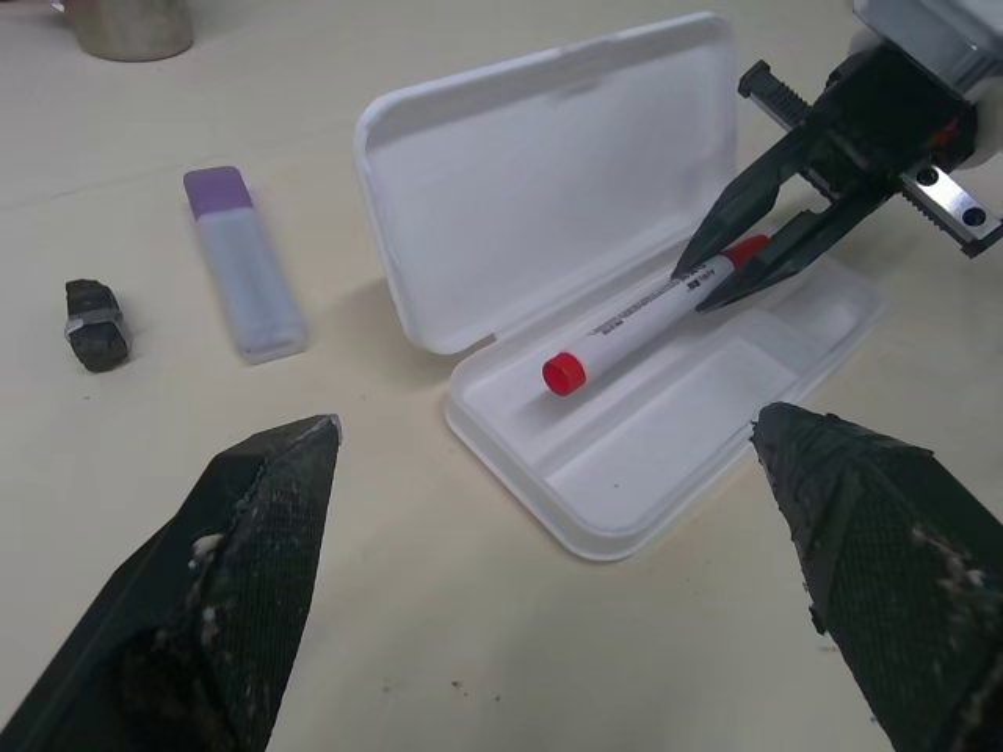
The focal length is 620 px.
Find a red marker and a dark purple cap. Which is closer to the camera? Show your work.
Red marker: at (618, 337), depth: about 23.0 cm
Dark purple cap: at (213, 188), depth: about 27.3 cm
Comparison: 23.0 < 27.3
Answer: red marker
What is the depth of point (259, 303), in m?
0.235
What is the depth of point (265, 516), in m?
0.072
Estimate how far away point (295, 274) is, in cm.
26.8
